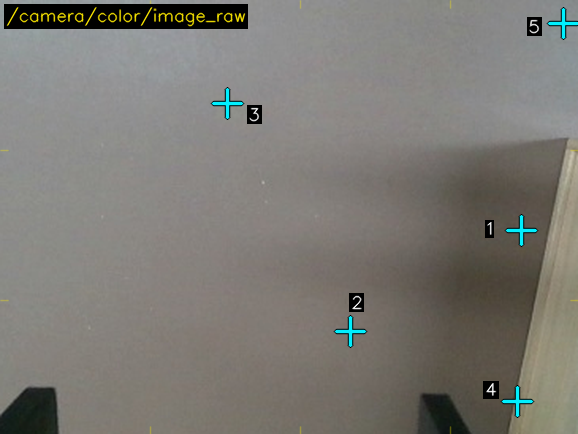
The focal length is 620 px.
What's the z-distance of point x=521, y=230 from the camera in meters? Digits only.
0.662
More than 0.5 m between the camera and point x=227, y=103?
Yes
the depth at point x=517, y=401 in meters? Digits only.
0.704
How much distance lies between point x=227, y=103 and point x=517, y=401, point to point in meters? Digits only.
0.464
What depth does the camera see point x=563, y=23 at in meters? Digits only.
0.617
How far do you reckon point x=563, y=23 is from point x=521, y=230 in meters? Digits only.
0.217
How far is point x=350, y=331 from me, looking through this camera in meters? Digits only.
0.687
